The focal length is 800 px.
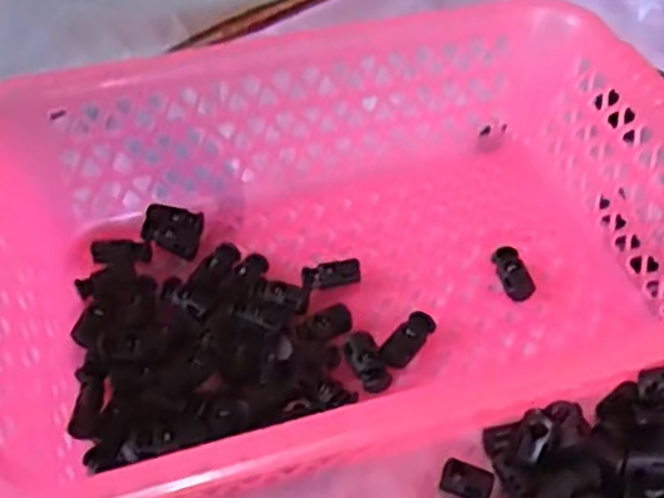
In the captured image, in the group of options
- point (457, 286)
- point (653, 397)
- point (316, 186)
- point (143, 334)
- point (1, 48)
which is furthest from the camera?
point (1, 48)

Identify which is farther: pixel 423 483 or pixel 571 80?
pixel 571 80

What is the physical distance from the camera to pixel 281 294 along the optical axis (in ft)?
1.19

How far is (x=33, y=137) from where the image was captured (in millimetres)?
362

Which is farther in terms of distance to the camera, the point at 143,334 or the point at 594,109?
the point at 594,109

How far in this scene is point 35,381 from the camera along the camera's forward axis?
301 mm

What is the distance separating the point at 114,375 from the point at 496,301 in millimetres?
173

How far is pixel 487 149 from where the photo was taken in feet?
1.46

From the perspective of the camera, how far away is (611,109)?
38.0cm

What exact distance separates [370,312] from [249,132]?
111mm

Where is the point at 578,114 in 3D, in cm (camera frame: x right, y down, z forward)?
(12.4, -6.8, 40.3)

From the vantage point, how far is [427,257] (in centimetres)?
39.0

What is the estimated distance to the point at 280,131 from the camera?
405 mm

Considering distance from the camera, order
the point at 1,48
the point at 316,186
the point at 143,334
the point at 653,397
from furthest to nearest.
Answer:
1. the point at 1,48
2. the point at 316,186
3. the point at 143,334
4. the point at 653,397

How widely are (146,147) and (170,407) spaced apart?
13.4 cm

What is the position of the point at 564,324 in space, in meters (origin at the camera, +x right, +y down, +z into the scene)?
(0.107, 0.035, 0.363)

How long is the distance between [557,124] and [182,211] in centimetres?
19.8

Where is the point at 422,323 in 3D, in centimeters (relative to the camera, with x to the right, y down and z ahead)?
(4.0, 3.3, 35.0)

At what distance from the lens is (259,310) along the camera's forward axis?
35.4 cm

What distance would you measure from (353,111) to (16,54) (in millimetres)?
220

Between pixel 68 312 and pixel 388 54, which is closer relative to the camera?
pixel 68 312

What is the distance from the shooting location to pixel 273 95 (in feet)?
1.29

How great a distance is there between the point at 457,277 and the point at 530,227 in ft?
0.17
